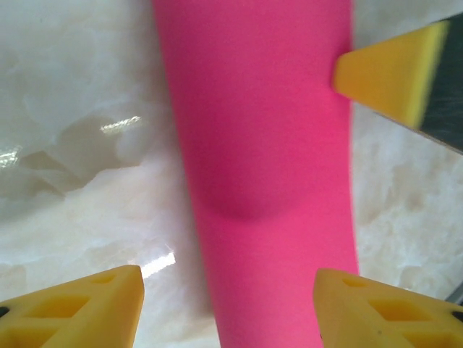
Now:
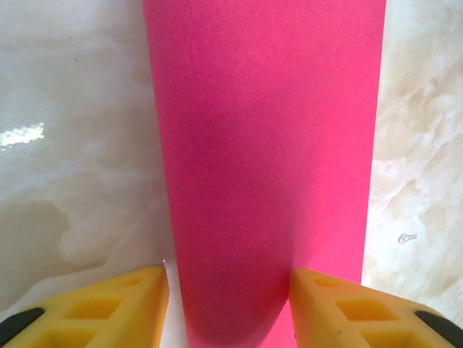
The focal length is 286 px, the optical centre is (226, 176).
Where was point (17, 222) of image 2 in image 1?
[92, 129]
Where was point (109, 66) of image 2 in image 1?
[146, 42]
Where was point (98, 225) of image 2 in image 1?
[137, 137]
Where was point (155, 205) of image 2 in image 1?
[170, 128]
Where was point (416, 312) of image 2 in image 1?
on the gripper
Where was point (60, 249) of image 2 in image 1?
[114, 150]
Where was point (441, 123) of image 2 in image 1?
hidden
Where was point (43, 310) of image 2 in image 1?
on the gripper
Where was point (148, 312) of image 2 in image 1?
on the gripper
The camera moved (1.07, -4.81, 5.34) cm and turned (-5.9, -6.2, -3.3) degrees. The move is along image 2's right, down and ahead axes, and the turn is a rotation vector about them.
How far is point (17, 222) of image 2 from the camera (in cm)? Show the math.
In image 1: (92, 129)
Lens distortion: small
Corrected for the turn = (92, 129) rotated by (5.9, 6.2, 3.3) degrees = (129, 94)
Disparity in y = 94 - 222 = -128 px
Pixels from centre = 94 - 176 = -82 px
Depth = (focal length * move down - pixels from centre * move ahead) / disparity = (286 * (-4.81) - (-82) * 5.34) / (-128) = (-1375.66 - (-437.88)) / (-128) = -937.78 / (-128) = 7.3 cm
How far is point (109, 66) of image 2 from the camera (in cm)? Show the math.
In image 1: (146, 42)
Lens distortion: small
Corrected for the turn = (146, 42) rotated by (5.9, 6.2, 3.3) degrees = (184, 4)
Disparity in x = 184 - 109 = 75 px
Pixels from centre = 184 - 226 = -42 px
Depth = (focal length * move right - pixels from centre * move ahead) / disparity = (286 * 1.07 - (-42) * 5.34) / 75 = (306.02 - (-224.28)) / 75 = 530.3 / 75 = 7.1 cm
